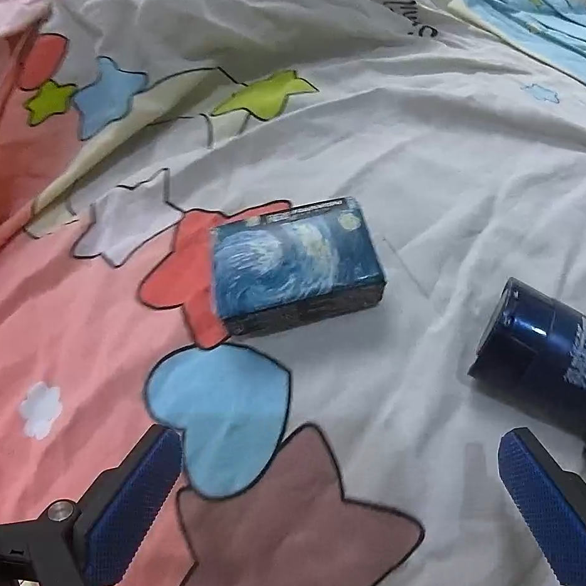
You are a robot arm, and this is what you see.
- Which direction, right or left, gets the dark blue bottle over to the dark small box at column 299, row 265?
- Left.
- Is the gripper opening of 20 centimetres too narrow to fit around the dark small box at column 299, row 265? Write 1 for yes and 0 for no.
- 0
